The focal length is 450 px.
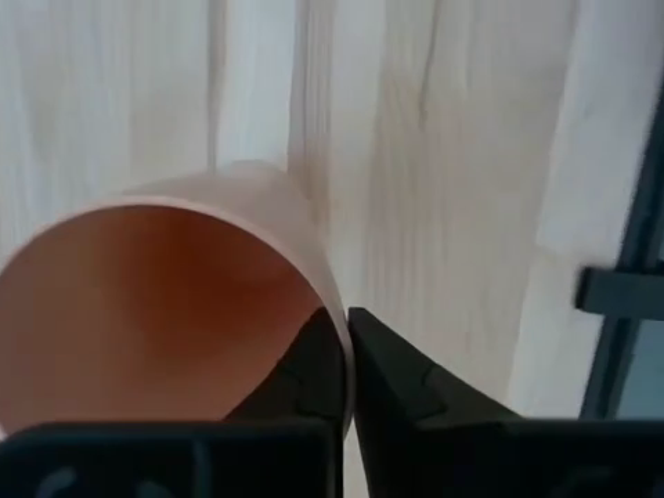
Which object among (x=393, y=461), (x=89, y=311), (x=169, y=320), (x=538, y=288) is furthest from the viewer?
(x=538, y=288)

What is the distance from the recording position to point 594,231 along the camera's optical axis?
0.828 feet

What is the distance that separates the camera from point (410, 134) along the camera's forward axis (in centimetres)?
24.6

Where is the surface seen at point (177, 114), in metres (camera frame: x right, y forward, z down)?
(-0.088, 0.251, -0.077)

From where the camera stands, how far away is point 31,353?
98 mm

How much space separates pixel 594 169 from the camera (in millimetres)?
245

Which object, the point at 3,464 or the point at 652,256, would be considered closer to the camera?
the point at 3,464

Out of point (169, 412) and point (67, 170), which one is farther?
point (67, 170)

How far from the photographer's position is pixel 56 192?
10.45 inches

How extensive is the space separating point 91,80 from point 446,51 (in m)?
0.198

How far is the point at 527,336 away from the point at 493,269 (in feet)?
0.153

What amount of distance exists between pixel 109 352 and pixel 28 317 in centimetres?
2.9

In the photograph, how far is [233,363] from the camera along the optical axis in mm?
146

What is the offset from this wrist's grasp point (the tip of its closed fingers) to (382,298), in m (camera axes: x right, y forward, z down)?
(0.027, 0.158, 0.009)

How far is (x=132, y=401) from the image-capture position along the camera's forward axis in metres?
0.118

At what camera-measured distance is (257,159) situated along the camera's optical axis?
25.4 cm

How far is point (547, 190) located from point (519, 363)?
10.2cm

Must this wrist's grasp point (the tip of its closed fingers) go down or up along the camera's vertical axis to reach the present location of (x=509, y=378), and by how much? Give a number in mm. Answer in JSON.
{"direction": "down", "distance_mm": 58}

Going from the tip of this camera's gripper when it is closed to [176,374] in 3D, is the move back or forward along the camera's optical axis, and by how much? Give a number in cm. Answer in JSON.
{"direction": "forward", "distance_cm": 2.6}

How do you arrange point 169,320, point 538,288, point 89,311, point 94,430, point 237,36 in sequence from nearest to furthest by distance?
point 94,430
point 89,311
point 169,320
point 237,36
point 538,288

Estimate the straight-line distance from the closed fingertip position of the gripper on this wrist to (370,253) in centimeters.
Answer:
15.5

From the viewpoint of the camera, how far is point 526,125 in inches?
9.53

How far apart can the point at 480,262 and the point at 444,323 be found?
0.136 feet

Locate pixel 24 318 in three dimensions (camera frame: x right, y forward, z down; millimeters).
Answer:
(-69, 95, 16)

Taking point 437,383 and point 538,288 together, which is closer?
point 437,383

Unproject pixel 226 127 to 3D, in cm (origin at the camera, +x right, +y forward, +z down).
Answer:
(-6.0, 25.1, -6.9)

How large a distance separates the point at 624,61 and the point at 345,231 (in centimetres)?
16.4
